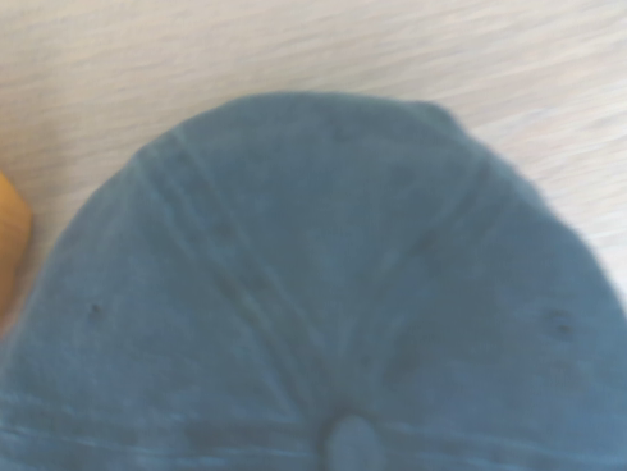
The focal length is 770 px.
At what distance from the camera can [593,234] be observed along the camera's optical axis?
0.278 m

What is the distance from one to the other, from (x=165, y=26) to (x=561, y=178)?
14.8 cm

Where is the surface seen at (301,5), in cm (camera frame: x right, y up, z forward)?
(-0.4, 8.0, 26.7)

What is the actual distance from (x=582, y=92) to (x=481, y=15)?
0.146 ft

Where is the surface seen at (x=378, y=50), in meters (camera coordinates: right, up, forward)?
(0.022, 0.064, 0.269)

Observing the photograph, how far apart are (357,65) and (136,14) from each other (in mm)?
78

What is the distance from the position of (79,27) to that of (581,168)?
181 mm

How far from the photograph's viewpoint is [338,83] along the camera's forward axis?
269 mm

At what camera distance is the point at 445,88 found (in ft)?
0.889

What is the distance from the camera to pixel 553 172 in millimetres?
275

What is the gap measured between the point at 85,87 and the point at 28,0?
0.035 meters

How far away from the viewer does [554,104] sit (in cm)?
27.3

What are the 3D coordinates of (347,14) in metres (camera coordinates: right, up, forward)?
(0.012, 0.077, 0.268)

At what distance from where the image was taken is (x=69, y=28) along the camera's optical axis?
26.5cm

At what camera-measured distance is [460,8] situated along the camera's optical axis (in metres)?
0.269

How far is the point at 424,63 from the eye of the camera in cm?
27.0

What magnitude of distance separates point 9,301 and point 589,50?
220 millimetres

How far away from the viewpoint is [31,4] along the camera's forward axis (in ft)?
0.868
